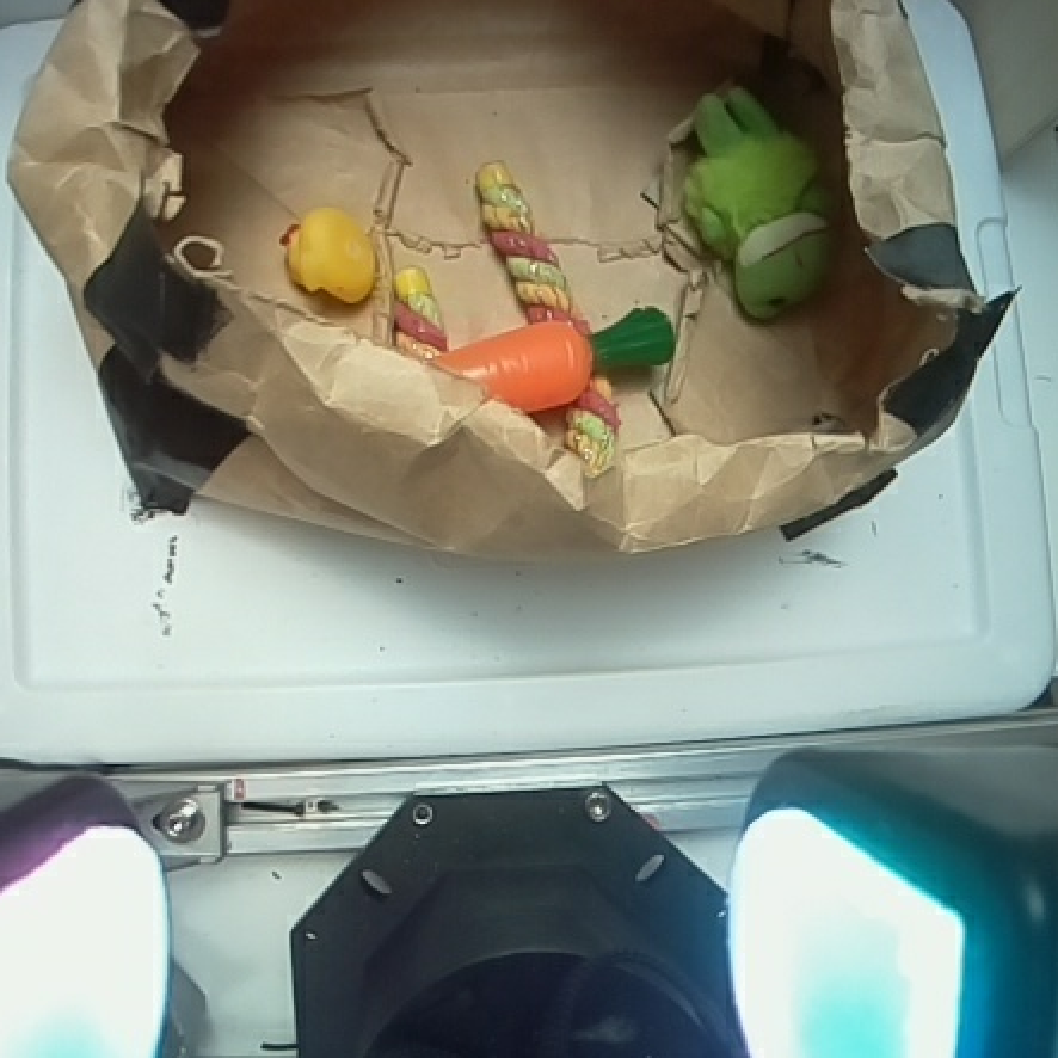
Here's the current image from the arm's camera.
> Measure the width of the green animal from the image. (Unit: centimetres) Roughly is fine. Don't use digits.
four centimetres
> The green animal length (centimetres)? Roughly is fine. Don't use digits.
eight centimetres
